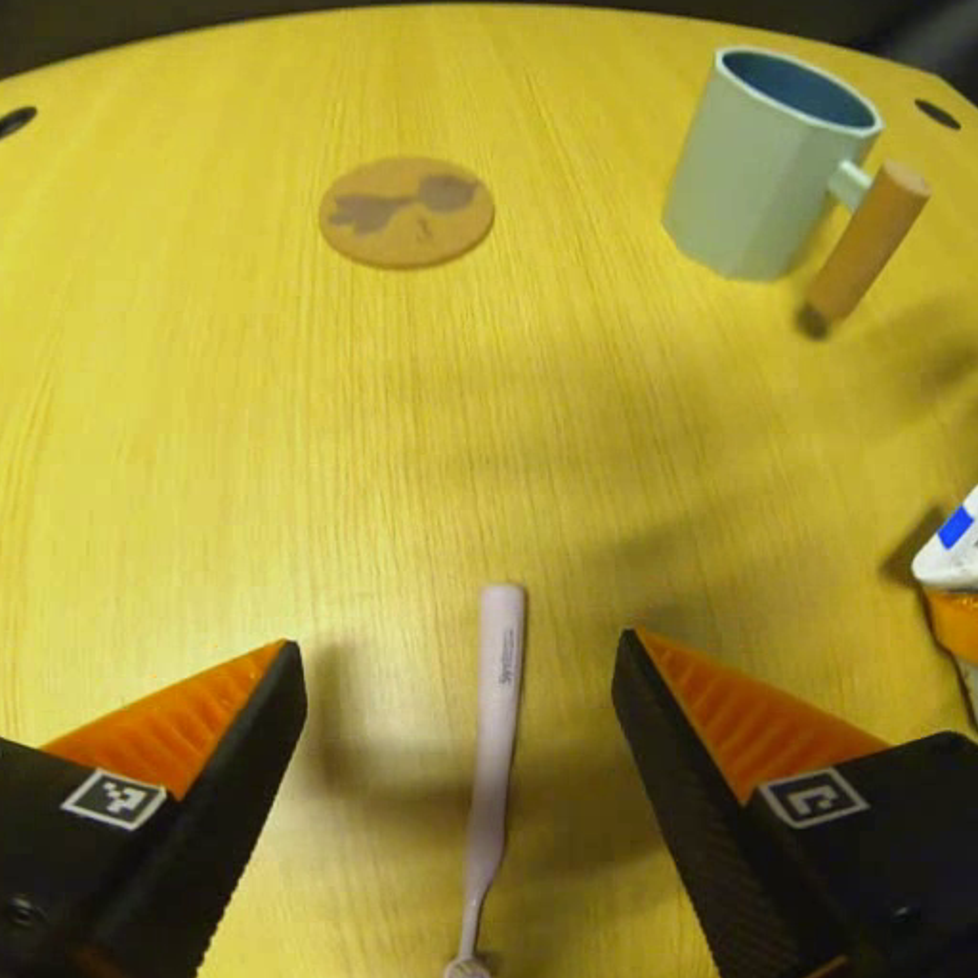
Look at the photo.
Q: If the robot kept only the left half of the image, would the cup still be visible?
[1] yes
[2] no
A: [2]
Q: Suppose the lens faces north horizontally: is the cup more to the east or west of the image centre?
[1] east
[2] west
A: [1]
